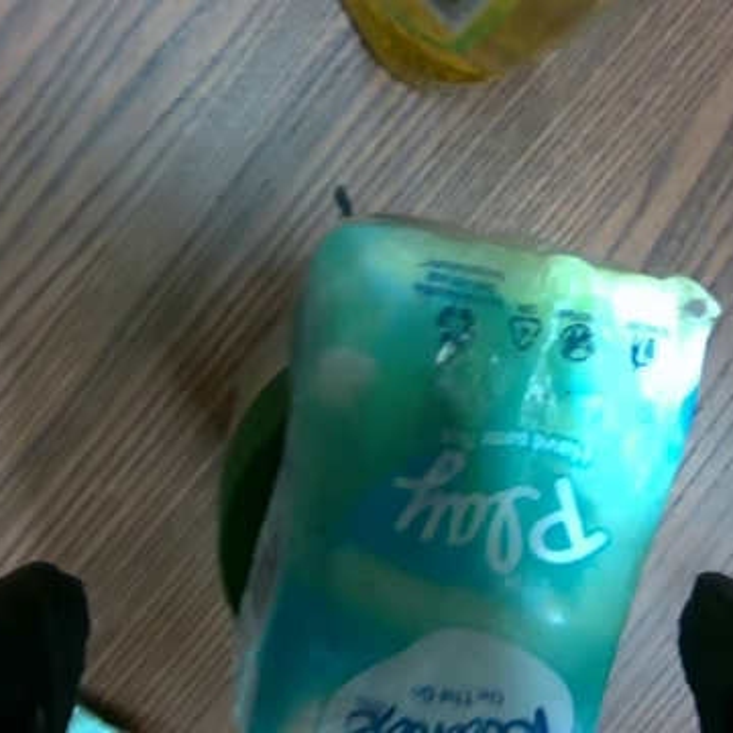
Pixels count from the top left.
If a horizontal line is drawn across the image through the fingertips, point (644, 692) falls below it.
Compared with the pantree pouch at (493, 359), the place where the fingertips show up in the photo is lower.
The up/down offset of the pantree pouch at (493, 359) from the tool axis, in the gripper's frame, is 39 mm up.
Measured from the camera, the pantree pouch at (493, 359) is 77 mm away.
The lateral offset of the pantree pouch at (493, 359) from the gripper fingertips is 15 mm right.
